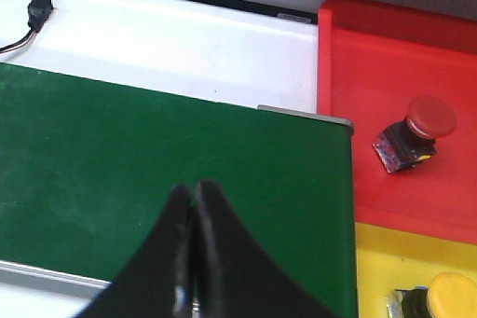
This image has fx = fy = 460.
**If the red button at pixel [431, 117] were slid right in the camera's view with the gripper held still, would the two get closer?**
No.

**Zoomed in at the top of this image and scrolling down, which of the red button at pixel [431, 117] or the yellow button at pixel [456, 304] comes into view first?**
The red button.

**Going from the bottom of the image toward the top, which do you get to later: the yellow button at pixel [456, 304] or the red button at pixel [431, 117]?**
The red button.

